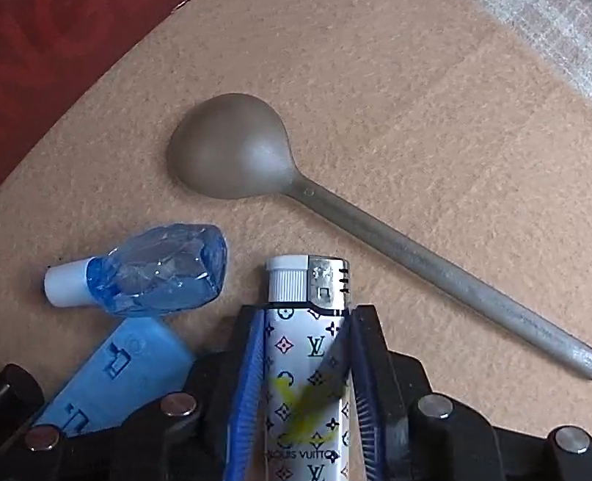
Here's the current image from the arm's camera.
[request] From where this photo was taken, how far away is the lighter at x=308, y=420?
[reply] roughly 0.11 m
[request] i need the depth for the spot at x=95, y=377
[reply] roughly 0.12 m
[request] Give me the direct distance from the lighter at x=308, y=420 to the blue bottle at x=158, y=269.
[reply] roughly 0.06 m
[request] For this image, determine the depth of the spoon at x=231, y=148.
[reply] roughly 0.14 m
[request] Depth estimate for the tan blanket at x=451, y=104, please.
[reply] roughly 0.15 m
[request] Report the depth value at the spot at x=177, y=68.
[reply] roughly 0.15 m
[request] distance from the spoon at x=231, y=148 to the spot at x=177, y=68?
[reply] roughly 0.05 m
